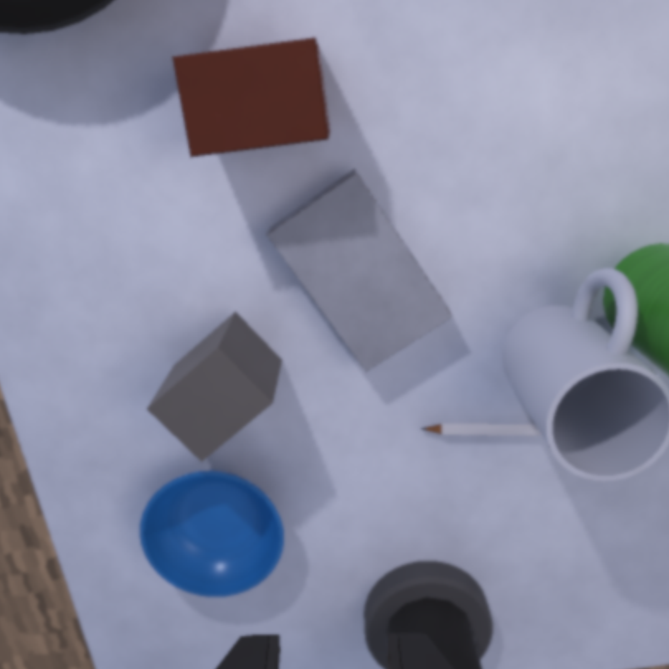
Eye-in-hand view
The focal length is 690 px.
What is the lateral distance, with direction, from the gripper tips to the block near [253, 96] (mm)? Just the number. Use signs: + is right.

-37

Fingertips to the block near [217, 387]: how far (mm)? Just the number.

254

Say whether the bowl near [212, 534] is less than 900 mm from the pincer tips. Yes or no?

Yes

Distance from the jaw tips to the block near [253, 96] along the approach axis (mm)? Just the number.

240

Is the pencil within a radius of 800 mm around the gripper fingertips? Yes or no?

Yes

